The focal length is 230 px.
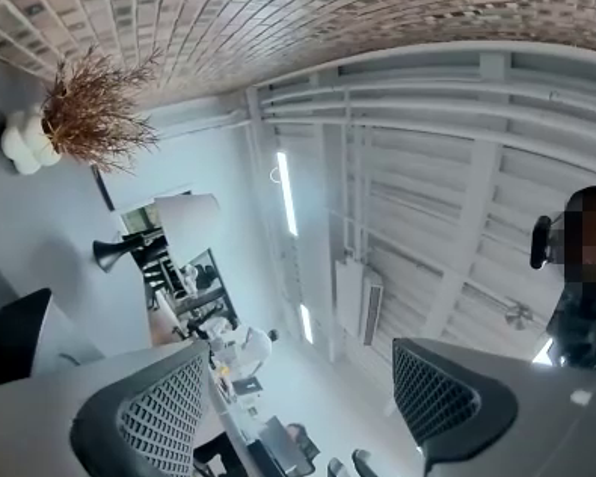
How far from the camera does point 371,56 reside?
4.331 ft

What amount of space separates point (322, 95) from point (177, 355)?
2.427 meters

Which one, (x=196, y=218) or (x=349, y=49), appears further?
(x=349, y=49)

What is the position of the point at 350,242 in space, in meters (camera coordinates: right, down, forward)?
(0.660, 0.050, 2.803)

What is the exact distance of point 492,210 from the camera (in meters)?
1.489

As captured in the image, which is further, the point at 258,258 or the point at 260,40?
the point at 258,258

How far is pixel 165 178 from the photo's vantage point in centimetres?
314.6

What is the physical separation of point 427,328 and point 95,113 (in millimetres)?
3041

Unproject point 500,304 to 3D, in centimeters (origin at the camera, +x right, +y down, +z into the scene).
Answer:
(185.2, 63.2, 166.1)

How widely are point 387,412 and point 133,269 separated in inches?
183.67

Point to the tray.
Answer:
[5,343]

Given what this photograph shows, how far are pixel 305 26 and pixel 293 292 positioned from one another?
14.535 ft

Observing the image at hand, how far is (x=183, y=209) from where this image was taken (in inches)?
22.32

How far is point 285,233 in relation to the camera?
411.1 cm

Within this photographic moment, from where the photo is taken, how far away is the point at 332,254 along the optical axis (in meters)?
3.171

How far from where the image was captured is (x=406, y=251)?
7.780 ft

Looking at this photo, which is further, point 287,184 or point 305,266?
point 305,266

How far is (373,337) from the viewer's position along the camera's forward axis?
345.0 centimetres
